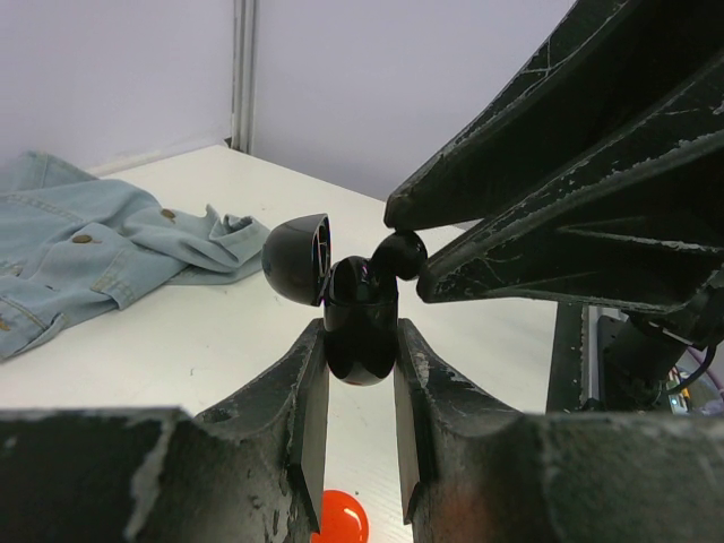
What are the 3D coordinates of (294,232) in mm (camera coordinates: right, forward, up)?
(-19, 115, 10)

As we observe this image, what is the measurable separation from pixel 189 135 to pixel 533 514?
90.5cm

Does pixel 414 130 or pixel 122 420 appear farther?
pixel 414 130

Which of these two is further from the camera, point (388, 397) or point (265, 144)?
point (265, 144)

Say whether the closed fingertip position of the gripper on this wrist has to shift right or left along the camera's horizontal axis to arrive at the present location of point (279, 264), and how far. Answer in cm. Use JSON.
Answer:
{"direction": "left", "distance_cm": 2.0}

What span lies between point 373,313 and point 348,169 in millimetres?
798

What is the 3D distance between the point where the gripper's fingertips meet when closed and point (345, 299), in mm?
38

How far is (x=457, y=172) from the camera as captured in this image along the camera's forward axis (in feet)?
0.413

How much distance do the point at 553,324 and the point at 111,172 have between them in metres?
0.693

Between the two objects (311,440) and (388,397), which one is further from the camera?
(388,397)

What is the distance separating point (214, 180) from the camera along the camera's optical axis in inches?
29.17

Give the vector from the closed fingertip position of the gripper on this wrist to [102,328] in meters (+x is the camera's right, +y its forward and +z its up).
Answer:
(-0.249, 0.263, -0.036)

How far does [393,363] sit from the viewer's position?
0.126m

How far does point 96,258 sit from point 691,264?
484 millimetres

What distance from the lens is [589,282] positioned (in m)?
0.123

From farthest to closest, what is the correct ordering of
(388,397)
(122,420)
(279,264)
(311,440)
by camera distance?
1. (388,397)
2. (279,264)
3. (311,440)
4. (122,420)

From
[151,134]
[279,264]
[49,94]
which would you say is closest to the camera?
[279,264]

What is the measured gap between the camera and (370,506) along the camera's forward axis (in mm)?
318

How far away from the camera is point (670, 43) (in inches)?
4.53

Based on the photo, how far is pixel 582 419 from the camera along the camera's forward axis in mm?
34

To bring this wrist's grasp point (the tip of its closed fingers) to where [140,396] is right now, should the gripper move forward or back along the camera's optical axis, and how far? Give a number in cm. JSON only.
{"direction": "forward", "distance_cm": 21.0}

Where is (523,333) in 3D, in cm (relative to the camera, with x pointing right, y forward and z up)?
(18.8, 53.9, -7.7)

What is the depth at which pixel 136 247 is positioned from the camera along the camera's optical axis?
47.9 centimetres

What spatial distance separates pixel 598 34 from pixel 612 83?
15 mm

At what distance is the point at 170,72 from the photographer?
28.86 inches

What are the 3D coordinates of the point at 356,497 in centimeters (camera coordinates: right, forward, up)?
(-0.9, 32.2, -16.6)

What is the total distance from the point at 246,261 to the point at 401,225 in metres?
0.406
